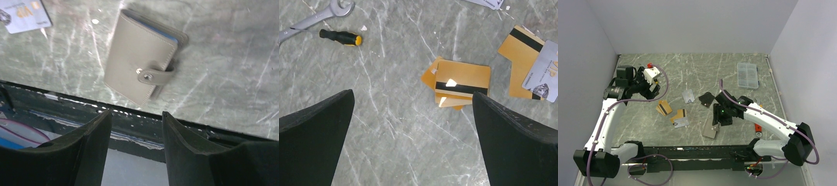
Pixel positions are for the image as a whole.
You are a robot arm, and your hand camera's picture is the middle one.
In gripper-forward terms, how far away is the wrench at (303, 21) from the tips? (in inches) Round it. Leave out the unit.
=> 10
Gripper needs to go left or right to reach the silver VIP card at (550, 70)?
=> right
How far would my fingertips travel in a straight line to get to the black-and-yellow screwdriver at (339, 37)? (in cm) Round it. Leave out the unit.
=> 28
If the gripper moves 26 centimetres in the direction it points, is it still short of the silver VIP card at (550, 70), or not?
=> Nope.
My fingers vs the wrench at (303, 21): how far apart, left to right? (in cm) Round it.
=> left 23
